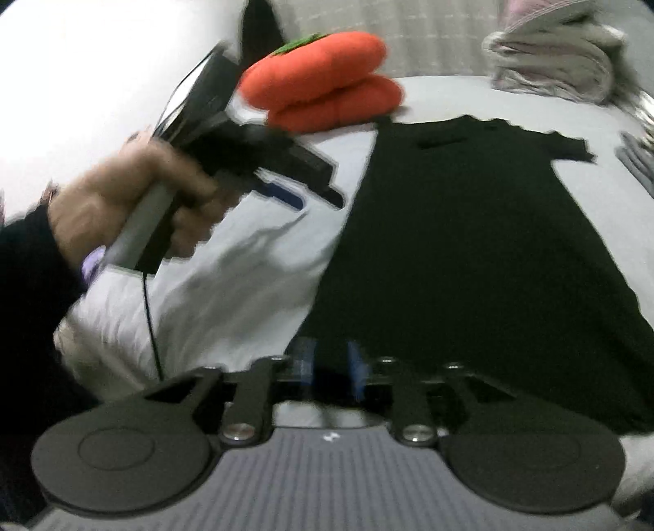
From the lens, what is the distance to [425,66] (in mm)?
1890

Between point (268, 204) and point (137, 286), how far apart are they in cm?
20.3

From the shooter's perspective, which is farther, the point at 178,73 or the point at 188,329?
the point at 178,73

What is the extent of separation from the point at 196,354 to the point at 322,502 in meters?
0.21

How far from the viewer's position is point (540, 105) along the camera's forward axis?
610mm

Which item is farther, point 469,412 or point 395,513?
point 469,412

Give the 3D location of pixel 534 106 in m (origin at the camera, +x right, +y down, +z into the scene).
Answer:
(0.567, -0.456, 0.602)

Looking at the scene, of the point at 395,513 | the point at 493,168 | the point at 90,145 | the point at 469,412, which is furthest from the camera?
the point at 90,145

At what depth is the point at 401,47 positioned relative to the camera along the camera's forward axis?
1.85 meters

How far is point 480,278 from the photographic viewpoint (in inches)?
8.31

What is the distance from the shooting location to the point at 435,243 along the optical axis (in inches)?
9.94

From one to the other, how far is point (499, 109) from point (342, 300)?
2.344ft

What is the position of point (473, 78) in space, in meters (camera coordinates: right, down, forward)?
(0.678, -0.906, 1.093)

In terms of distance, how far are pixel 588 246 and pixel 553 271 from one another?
61 millimetres

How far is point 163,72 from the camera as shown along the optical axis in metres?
1.47

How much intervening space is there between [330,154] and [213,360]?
1.347ft

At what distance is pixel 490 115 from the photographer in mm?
565

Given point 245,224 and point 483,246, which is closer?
point 483,246

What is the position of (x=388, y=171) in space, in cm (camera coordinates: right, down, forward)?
(7.8, -13.1, 37.8)

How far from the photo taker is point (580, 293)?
0.17 metres

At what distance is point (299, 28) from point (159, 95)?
1.37 metres

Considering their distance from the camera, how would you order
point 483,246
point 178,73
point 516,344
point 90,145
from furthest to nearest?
point 178,73, point 90,145, point 483,246, point 516,344

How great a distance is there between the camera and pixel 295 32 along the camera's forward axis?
202.7cm
